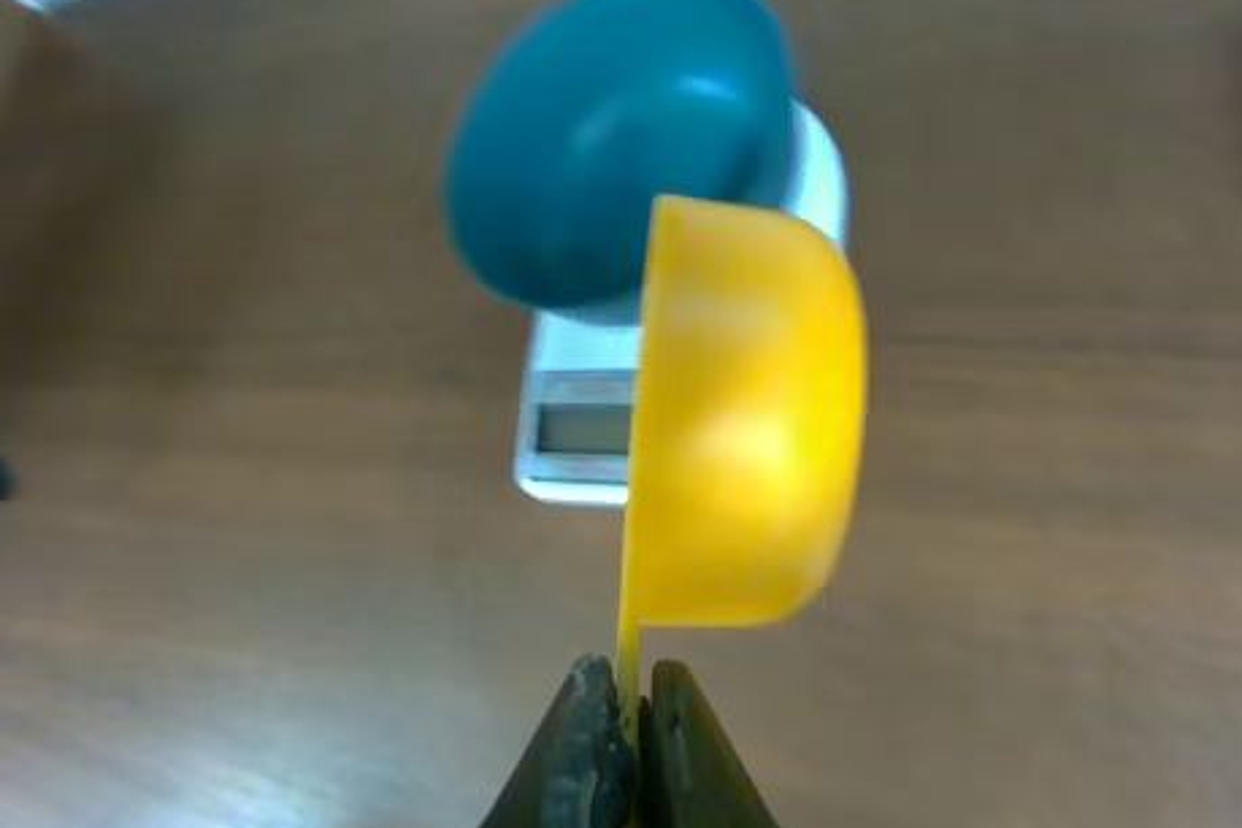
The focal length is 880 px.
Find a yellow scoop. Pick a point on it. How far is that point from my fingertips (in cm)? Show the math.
Where the fingertips would meet: at (639, 703), depth ≈ 9.5 cm
Yellow scoop: at (748, 418), depth ≈ 9.9 cm
Forward = object depth - fingertip depth = 9.9 - 9.5 = 0.4 cm
Right of the fingertips ≈ 1.2 cm
Down from the fingertips ≈ -3.1 cm
Straight-line distance = √(forward² + right² + down²) = √(0.4² + 1.2² + (-3.1)²) = 3.3 cm
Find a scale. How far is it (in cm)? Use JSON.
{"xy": [580, 377], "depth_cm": 44.1}
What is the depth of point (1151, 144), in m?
0.376
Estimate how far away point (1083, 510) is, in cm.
34.2
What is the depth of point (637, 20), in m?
0.417
